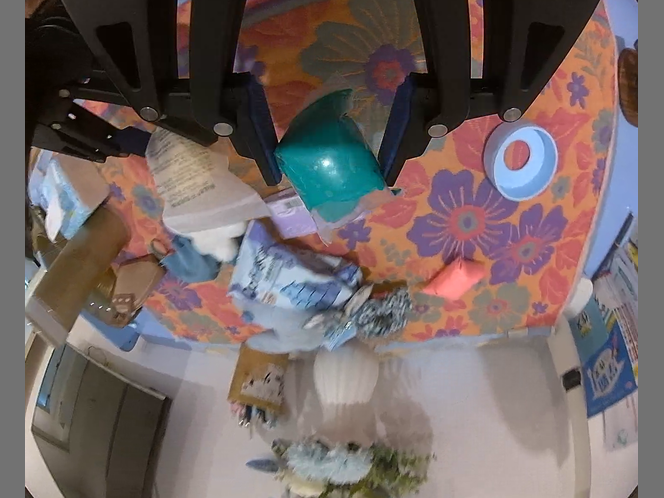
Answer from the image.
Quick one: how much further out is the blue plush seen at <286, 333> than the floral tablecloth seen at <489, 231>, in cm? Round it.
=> Approximately 7 cm
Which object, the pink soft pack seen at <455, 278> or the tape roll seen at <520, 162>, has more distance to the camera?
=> The pink soft pack
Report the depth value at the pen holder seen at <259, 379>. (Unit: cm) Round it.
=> Approximately 39 cm
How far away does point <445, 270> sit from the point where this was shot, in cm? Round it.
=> Approximately 25 cm
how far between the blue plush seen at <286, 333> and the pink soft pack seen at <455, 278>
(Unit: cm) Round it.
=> Approximately 20 cm
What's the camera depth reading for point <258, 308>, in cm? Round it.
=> Approximately 30 cm
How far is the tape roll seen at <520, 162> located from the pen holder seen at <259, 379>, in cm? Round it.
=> Approximately 46 cm
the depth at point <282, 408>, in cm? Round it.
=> Approximately 41 cm
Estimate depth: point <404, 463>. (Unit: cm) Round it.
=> Approximately 25 cm
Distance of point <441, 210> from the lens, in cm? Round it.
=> Approximately 22 cm
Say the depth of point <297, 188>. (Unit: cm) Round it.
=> Approximately 11 cm
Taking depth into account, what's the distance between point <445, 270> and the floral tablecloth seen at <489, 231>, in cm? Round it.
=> Approximately 6 cm
